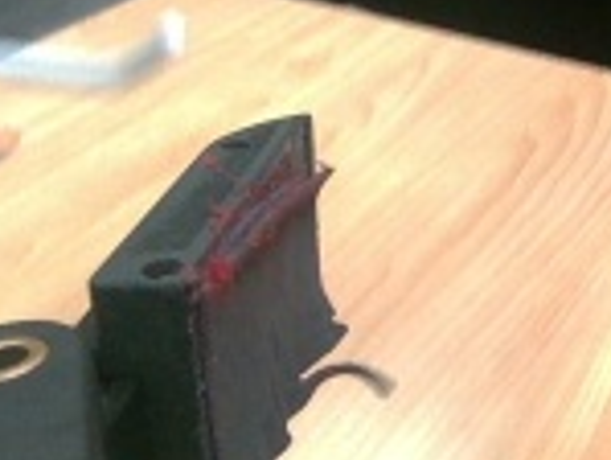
<question>Give the depth of pixel [600, 34] relative to the camera. A rough figure will do.</question>
<answer>About 136 cm.</answer>
<question>How do pixel [194, 112] and pixel [55, 289] compare, which is closer to the camera?</question>
<answer>Closer: pixel [55, 289]</answer>
<question>Distance of pixel [346, 211] from the lens? A rough figure will do.</question>
<answer>45 cm.</answer>
<question>Less than 20 cm from the camera: is that where pixel [572, 412] is?</question>
<answer>No.</answer>
<question>Pixel [572, 412] and pixel [71, 154]: distance? A rough figure will do.</question>
<answer>Just about 32 cm.</answer>
<question>How far is pixel [490, 145] from where the picture was taken? A rough figure will do.</question>
<answer>48 cm or so.</answer>
